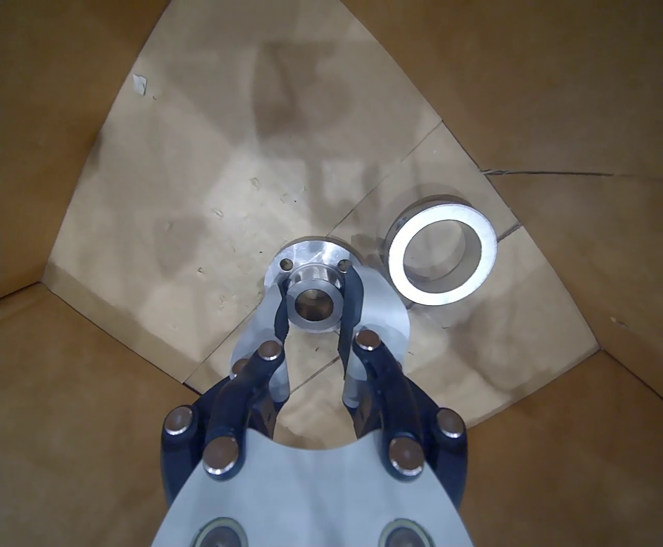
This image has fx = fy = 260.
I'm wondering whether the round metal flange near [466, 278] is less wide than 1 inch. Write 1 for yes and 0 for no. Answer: 0
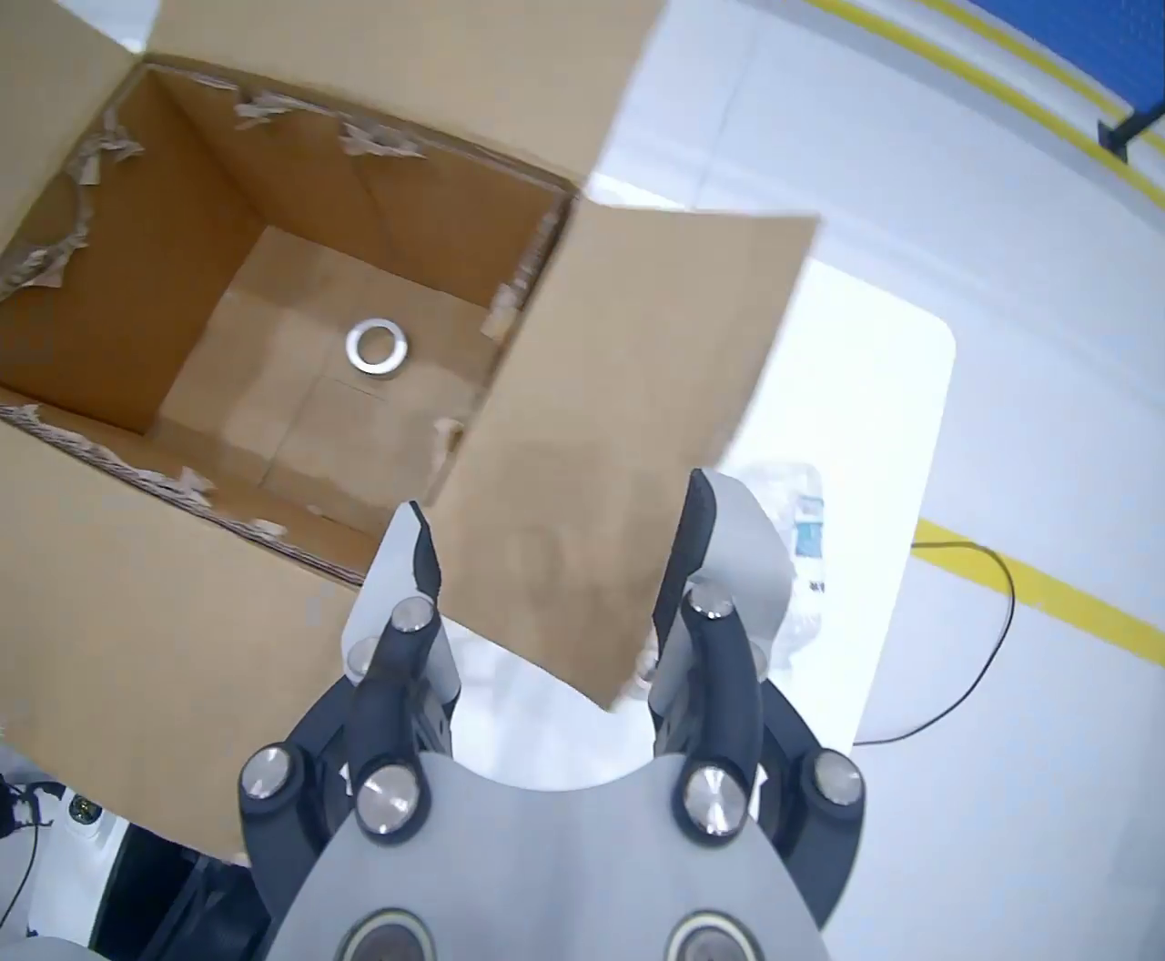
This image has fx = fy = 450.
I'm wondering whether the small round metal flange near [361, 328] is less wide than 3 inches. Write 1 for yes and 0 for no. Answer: 1
